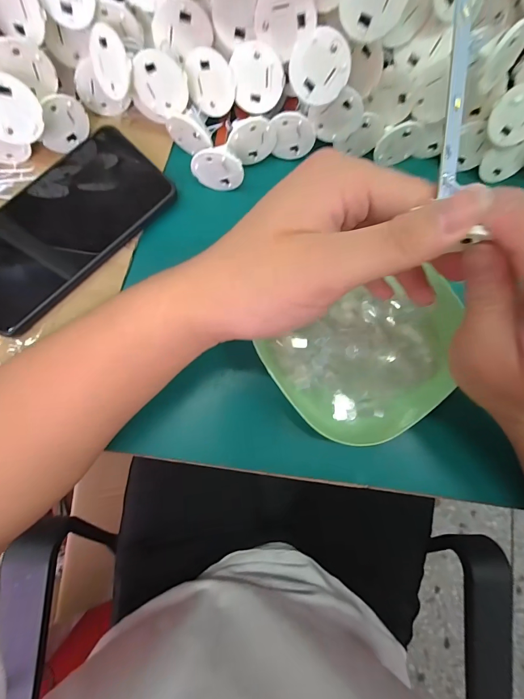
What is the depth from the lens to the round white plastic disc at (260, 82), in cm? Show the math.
Edges: (257, 40), (257, 115)
Physical span parallel to the image plane ≈ 5.2 cm
Span in pixels = 115 - 40 = 75 px
Focal length ≈ 330 px
Distance from the camera = focal length × physical span / span in pixels = 330 × 5.2 / 75 = 22.9 cm
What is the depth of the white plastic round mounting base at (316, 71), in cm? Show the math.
Edges: (319, 26), (319, 106)
Physical span parallel to the image plane ≈ 5.2 cm
Span in pixels = 106 - 26 = 80 px
Distance from the camera = focal length × physical span / span in pixels = 330 × 5.2 / 80 = 21.4 cm
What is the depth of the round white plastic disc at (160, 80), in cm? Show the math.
Edges: (163, 51), (164, 120)
Physical span parallel to the image plane ≈ 4.8 cm
Span in pixels = √((164 - 163)² + (120 - 51)²) = 69 px
Distance from the camera = focal length × physical span / span in pixels = 330 × 4.8 / 69 = 23.0 cm
